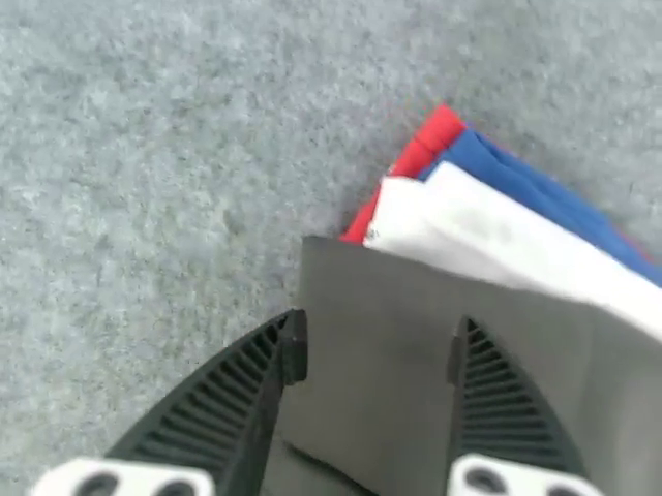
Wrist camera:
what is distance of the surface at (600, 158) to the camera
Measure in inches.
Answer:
9.1 inches
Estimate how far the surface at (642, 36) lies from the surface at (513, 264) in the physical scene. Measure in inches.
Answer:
5.8 inches
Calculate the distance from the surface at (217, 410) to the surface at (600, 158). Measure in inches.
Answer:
8.7 inches
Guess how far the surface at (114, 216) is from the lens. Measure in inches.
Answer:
7.6 inches
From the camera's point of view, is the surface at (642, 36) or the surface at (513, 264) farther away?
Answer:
the surface at (642, 36)
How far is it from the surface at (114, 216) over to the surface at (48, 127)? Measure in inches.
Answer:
1.7 inches
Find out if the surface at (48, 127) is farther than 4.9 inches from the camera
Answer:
yes
